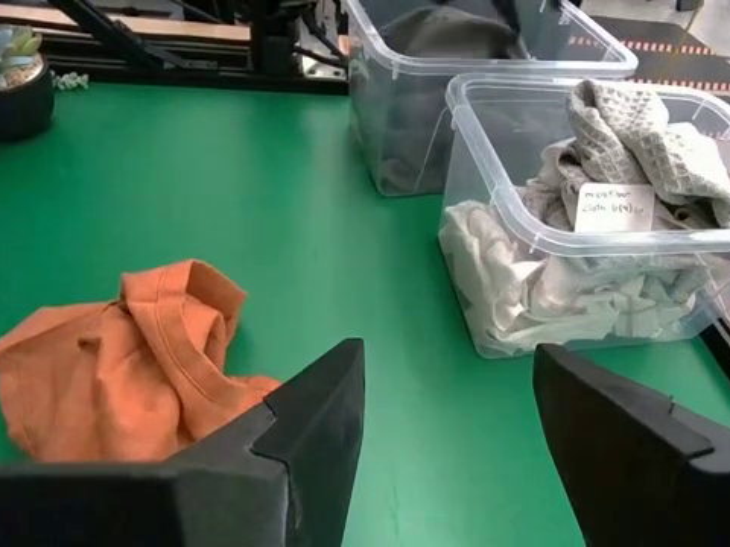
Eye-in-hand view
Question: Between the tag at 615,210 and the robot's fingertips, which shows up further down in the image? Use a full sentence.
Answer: The robot's fingertips are further down in the image.

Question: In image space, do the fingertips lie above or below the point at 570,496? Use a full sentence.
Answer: In the picture, the fingertips are above the point at 570,496.

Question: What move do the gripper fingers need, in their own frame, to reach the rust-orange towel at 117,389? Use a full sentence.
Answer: The gripper-frame move from the fingertips to the rust-orange towel at 117,389 is 14.9 centimetres left, 7.8 centimetres down and 10.4 centimetres forward.

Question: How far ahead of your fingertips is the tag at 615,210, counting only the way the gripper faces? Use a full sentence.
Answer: The approach depth from the fingertips to the tag at 615,210 is about 16.7 centimetres.

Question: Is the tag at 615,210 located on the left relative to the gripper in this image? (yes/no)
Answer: No

